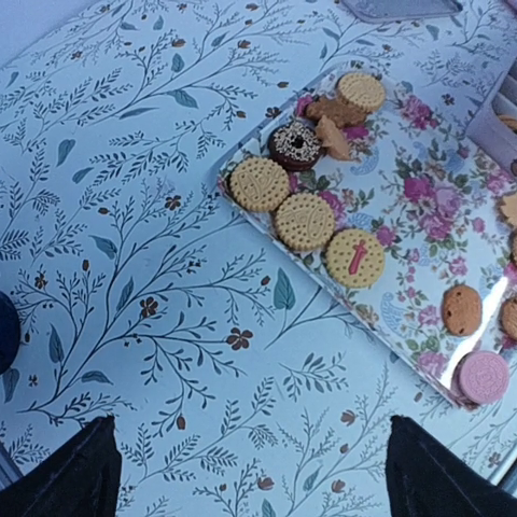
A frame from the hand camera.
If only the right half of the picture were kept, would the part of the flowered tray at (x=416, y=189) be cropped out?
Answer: No
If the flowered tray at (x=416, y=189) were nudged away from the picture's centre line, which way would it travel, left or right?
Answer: Right
